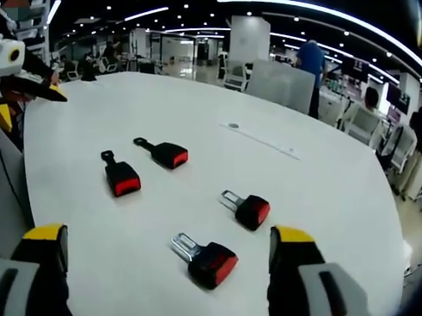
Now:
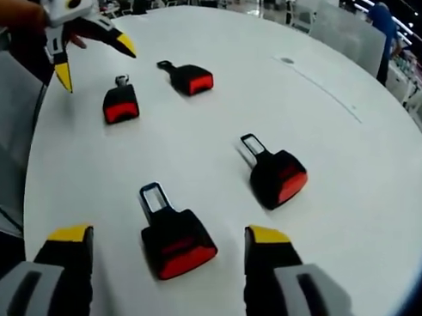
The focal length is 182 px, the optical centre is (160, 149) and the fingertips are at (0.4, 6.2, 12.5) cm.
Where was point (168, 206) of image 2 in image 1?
[196, 244]
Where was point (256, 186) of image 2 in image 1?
[241, 220]
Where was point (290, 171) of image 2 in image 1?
[259, 205]
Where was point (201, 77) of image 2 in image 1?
[180, 154]
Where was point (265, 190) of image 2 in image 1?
[247, 220]
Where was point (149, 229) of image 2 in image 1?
[195, 258]
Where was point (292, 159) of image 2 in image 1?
[258, 198]
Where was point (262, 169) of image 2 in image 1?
[241, 209]
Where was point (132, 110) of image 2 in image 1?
[136, 184]
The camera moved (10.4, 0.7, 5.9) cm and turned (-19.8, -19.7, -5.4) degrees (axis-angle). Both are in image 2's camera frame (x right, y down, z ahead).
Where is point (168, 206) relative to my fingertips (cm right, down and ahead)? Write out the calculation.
In image 1: (196, 244)
Lens distortion: large, but it mostly cancels out here
Corrected for the turn = (196, 244) rotated by (19.8, 19.7, 5.4) degrees = (253, 186)
Shift in x = 253 - 168 = 85 px
Pixels from centre = 253 - 160 = 93 px
Depth = (focal length * move right - pixels from centre * move ahead) / shift = (182 * 10.4 - 93 * 5.9) / 85 = (1892.8 - 548.7) / 85 = 1344.1 / 85 = 15.8 cm
Right of the camera ~ 0.7 cm
Down from the camera ~ 5.1 cm
Offset = (right, down, depth) - fingertips = (0.7, 5.1, 15.8) - (0.4, 6.2, 12.5) = (0.3, -1.1, 3.3) cm
Between the fingers? no
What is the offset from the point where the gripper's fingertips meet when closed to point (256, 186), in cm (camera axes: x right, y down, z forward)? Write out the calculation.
In image 1: (241, 220)
Lens distortion: large, but it mostly cancels out here
Corrected for the turn = (241, 220) rotated by (19.8, 19.7, 5.4) degrees = (315, 173)
Shift in x = 315 - 256 = 59 px
Pixels from centre = 315 - 160 = 155 px
Depth = (focal length * move right - pixels from centre * move ahead) / shift = (182 * 10.4 - 155 * 5.9) / 59 = (1892.8 - 914.5) / 59 = 978.3 / 59 = 16.6 cm
Right of the camera ~ 9.9 cm
Down from the camera ~ 3.8 cm
Offset = (right, down, depth) - fingertips = (9.9, 3.8, 16.6) - (0.4, 6.2, 12.5) = (9.5, -2.4, 4.1) cm
Between the fingers? no
